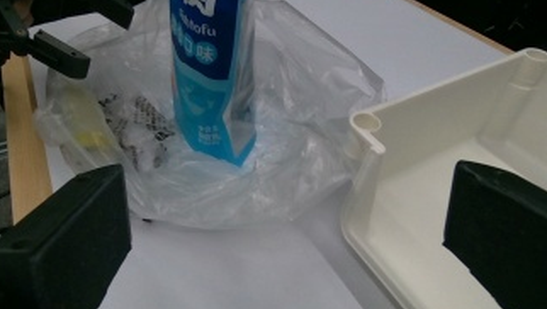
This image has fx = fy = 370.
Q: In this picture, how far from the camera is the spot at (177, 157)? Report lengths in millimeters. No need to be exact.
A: Roughly 290 millimetres from the viewpoint.
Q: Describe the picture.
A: A blue and white package sits on a crumpled clear plastic bag beside an off-white plastic bin on a white surface, with dark gripper fingers at the bottom edges.
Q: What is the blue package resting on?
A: The blue package is resting on a clear, crinkled plastic bag.
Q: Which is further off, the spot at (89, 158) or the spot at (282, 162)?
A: The spot at (89, 158).
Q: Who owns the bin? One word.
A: Unknown
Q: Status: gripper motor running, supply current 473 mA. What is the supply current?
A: 473 mA
